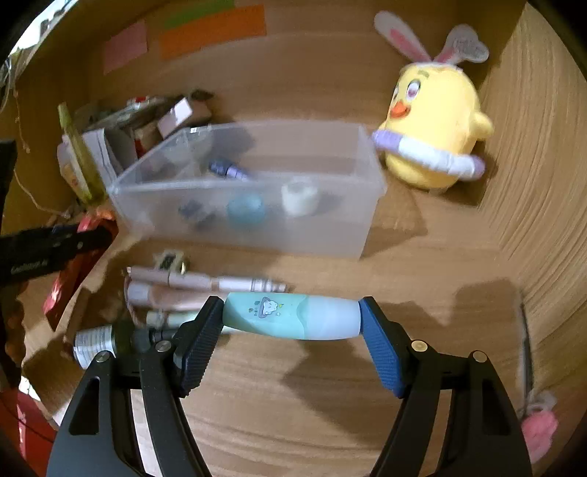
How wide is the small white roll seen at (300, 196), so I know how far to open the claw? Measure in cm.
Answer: 2.6 centimeters.
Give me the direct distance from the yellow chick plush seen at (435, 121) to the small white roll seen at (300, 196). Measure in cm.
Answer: 18.2 centimeters.
